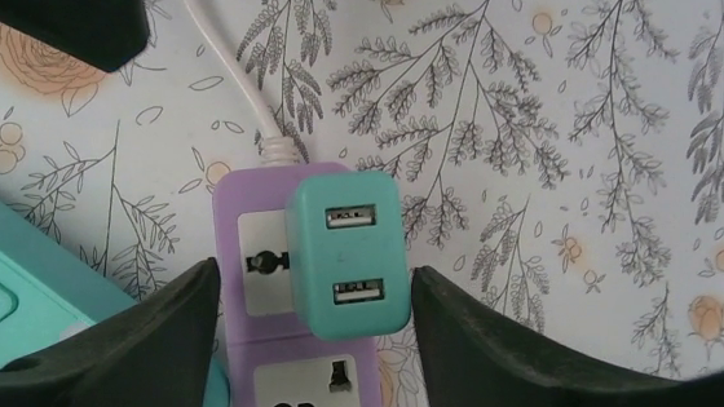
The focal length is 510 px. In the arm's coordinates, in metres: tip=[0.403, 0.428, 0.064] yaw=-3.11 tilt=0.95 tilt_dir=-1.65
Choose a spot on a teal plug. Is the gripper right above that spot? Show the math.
Teal plug: at (344, 253)
Spot straight below the gripper: (314, 275)
Offset right in the picture: about 0.003 m
Offset up in the picture: about 0.007 m
Picture right, in the arm's axes = (cos(yaw), sin(yaw)) = (cos(-3.11), sin(-3.11)) = (-1.000, -0.032)
Picture up, in the arm's axes = (-sin(yaw), cos(yaw)) = (0.032, -1.000)
Move = offset right * picture right + offset up * picture up = 0.003 * (-1.000, -0.032) + 0.007 * (0.032, -1.000) = (-0.003, -0.007) m
Goal = tip + move = (0.403, 0.428) + (-0.003, -0.007) = (0.400, 0.421) m
Length of the move = sqrt((-0.003)^2 + (-0.007)^2) = 0.008 m
Lined up (within 0.02 m)? 0.008 < 0.02, so yes
